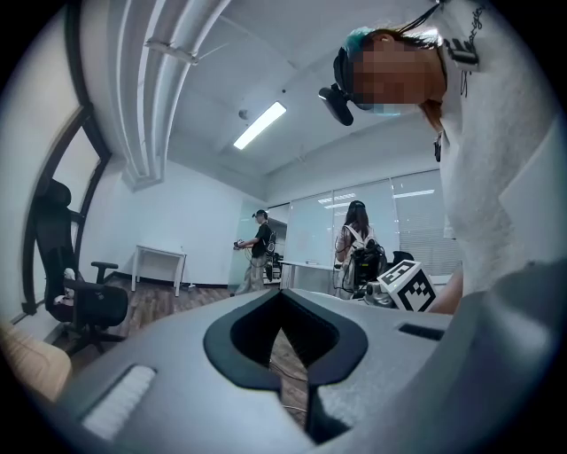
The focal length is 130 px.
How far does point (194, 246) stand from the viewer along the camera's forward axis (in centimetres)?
252.4

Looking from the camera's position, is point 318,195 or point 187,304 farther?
point 318,195

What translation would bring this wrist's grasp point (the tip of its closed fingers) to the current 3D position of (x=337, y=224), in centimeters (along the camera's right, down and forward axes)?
(101.0, 0.6, 229.4)

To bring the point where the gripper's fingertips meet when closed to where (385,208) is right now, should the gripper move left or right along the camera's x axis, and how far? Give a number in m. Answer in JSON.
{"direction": "right", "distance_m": 1.662}

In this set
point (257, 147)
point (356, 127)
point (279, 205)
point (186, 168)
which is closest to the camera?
point (356, 127)

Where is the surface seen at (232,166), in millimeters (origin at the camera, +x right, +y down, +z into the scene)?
(-1357, -1496, 3334)

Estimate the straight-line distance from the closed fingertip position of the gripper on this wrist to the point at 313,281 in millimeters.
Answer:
2616

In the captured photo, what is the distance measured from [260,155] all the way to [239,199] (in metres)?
1.28

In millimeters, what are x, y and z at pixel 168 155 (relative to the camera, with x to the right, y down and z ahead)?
(-2469, -1430, 2194)

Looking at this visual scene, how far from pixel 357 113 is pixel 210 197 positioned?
3.47m

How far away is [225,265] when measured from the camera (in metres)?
2.98

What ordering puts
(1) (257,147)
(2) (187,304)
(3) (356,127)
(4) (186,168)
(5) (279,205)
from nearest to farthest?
1. (2) (187,304)
2. (3) (356,127)
3. (4) (186,168)
4. (1) (257,147)
5. (5) (279,205)

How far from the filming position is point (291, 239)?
3071 millimetres

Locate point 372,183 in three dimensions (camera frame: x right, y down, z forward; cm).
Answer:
(160.3, -67.4, 208.4)

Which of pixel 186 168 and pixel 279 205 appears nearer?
pixel 186 168

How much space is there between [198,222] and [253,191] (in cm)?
176.6

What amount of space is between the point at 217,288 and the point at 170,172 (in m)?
2.79

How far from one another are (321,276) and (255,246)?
1.32 m

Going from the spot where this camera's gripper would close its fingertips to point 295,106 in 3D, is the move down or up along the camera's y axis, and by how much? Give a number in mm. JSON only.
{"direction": "up", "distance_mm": 2068}

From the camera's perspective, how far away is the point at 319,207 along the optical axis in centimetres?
277.1

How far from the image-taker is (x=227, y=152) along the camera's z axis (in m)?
3.09

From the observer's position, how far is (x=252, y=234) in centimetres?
359.6

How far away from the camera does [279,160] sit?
3390 millimetres

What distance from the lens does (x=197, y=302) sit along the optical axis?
1.77m

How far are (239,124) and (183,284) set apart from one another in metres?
3.47

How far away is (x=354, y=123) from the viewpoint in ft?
6.67
